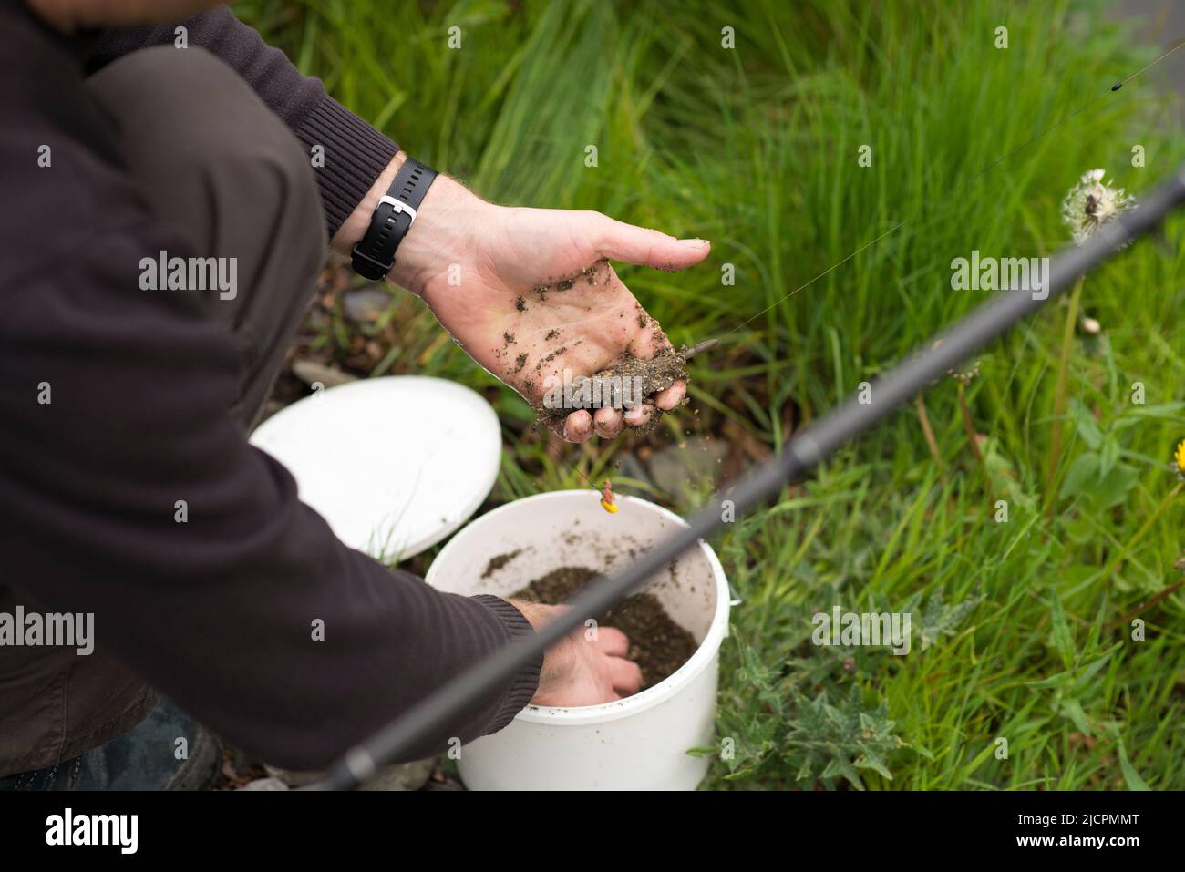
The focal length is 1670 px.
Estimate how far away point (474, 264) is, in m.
1.096
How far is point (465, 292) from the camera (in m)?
1.098
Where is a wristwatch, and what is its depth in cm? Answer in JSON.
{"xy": [392, 220], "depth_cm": 107.0}
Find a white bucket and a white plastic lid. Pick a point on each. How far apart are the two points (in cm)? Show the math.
White bucket: pixel (619, 724), depth ≈ 103.7 cm
White plastic lid: pixel (387, 458), depth ≈ 130.0 cm
Difference across the image ≈ 23.9 cm
Depth difference = 130.0 − 103.7 = 26.3 cm
Straight-line distance = √(difference across the image² + depth difference²) = √(23.9² + 26.3²) = 35.5 cm
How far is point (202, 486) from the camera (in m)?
0.782
